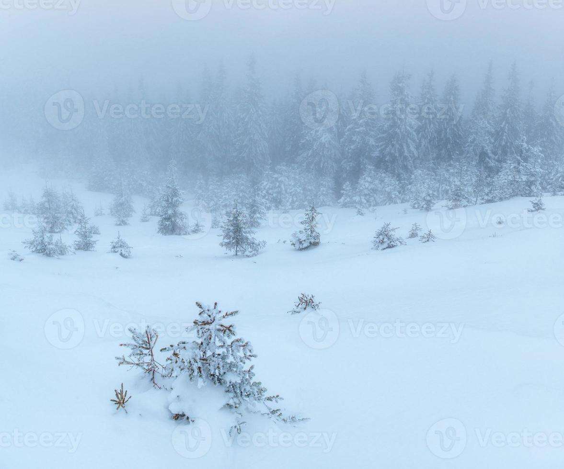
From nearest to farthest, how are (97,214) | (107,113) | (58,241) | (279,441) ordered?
(279,441) → (58,241) → (97,214) → (107,113)

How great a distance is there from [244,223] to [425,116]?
27.1 metres

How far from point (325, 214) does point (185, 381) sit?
2654 centimetres

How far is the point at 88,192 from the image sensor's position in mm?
41312

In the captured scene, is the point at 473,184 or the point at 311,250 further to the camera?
the point at 473,184

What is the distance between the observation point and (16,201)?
3322 cm

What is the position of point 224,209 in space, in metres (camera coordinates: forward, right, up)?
(33.25, -5.74, 2.51)

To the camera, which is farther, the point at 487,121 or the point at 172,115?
the point at 172,115

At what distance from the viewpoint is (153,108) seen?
48.8m

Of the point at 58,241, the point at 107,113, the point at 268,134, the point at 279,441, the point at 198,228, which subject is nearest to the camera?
the point at 279,441

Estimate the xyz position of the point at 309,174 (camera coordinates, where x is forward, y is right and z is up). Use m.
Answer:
(35.91, 2.95, 6.43)

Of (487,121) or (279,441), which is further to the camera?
(487,121)

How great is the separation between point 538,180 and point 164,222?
26.2 m

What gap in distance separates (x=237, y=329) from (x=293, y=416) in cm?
283

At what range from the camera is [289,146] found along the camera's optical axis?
40469 mm

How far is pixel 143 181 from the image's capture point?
4150cm

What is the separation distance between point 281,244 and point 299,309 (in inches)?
438

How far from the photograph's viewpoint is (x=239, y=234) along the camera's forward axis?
16.9m

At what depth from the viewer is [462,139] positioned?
117 feet

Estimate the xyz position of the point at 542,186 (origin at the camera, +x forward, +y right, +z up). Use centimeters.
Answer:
(2845, 2228, 412)

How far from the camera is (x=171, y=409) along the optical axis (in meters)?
3.68

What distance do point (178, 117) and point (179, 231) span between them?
25621mm

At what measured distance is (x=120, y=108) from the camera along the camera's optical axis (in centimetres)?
4775
